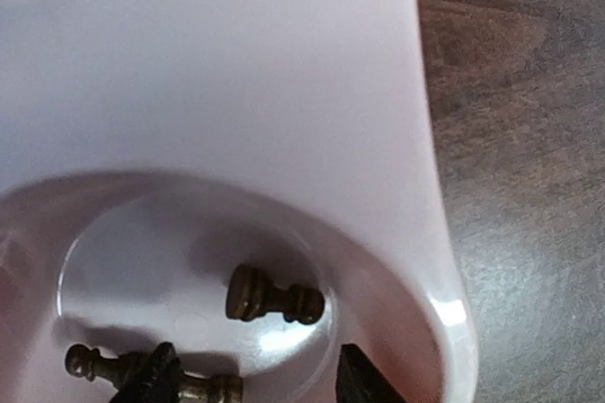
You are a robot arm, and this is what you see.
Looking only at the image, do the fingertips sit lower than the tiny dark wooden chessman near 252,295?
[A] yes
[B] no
[A]
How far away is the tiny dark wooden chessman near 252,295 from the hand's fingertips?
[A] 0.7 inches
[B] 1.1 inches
[A]
